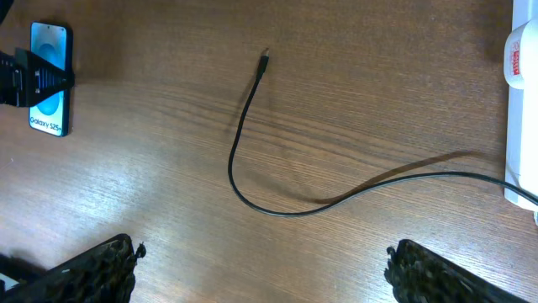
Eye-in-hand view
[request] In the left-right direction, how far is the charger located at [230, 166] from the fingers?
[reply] 4.5 cm left
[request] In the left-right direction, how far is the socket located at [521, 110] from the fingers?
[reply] 20.7 cm right
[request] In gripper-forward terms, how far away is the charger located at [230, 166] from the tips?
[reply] 22.2 cm
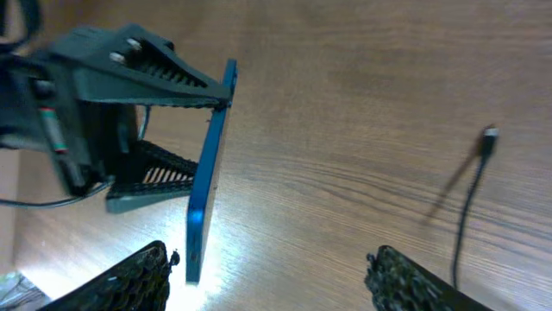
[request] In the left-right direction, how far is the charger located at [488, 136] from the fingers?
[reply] 18.7 cm right
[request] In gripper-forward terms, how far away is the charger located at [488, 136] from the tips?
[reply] 15.7 cm
